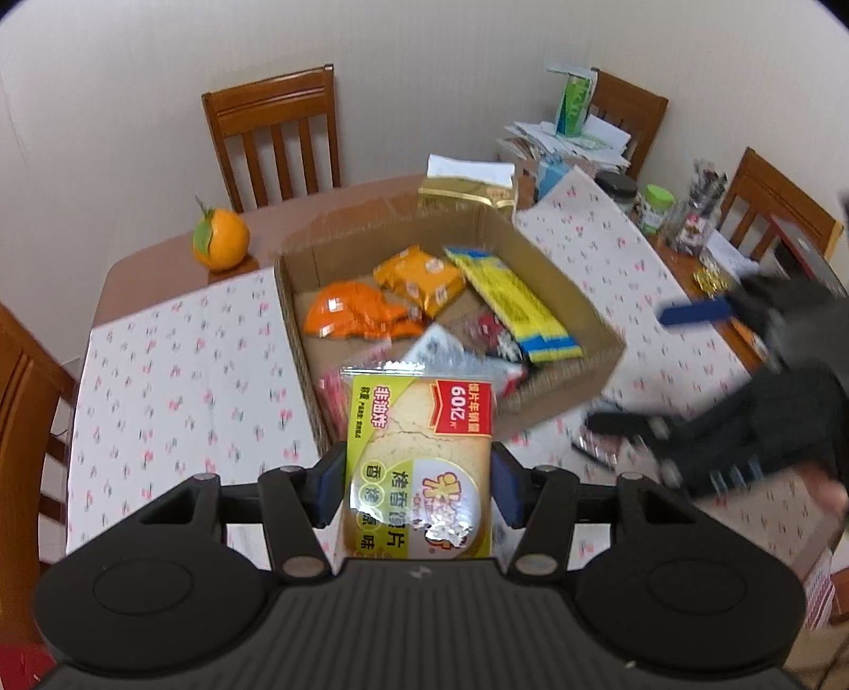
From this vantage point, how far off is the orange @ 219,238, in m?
About 0.430m.
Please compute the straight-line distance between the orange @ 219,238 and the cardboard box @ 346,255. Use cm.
About 17.5cm.
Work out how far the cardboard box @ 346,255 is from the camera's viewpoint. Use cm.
About 41.1cm.
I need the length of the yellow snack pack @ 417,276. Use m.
About 0.081m.
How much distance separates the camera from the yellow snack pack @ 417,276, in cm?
About 39.6cm.
